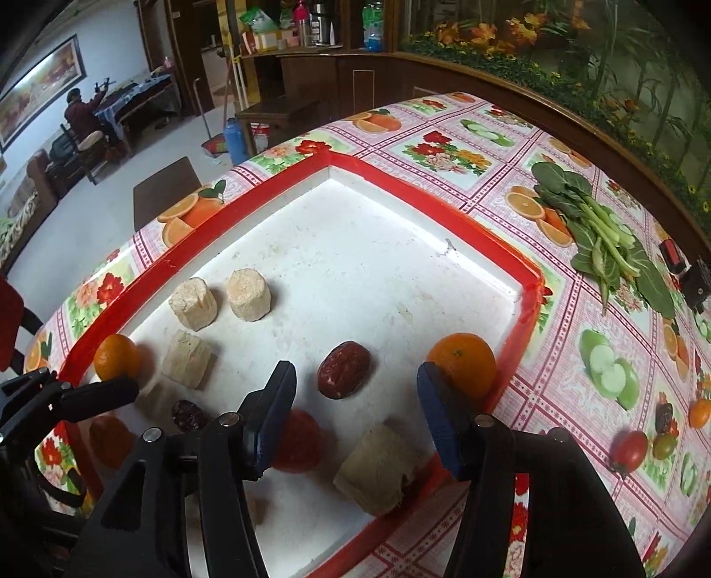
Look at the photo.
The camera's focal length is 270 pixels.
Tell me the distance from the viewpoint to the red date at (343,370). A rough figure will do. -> 0.13 metres
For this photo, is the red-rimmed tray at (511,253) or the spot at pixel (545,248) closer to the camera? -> the red-rimmed tray at (511,253)
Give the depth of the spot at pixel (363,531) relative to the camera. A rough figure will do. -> 0.09 metres
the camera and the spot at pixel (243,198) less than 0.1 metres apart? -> no
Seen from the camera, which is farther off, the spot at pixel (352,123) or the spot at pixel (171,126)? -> the spot at pixel (171,126)
